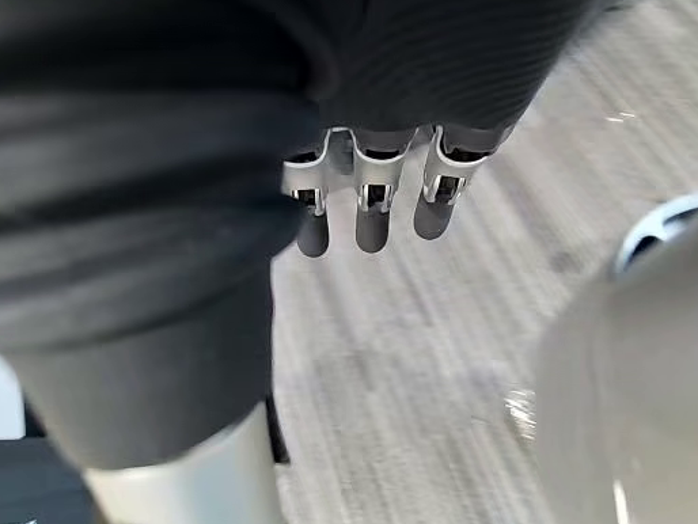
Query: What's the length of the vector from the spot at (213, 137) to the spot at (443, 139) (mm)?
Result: 91 millimeters
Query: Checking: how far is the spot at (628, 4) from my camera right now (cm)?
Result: 55.4 centimeters
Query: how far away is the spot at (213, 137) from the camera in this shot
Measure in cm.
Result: 4.8 centimeters
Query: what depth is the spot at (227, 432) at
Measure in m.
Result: 0.065 meters
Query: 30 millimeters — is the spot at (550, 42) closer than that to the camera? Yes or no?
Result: No
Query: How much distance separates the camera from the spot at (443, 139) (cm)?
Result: 12.4 centimeters
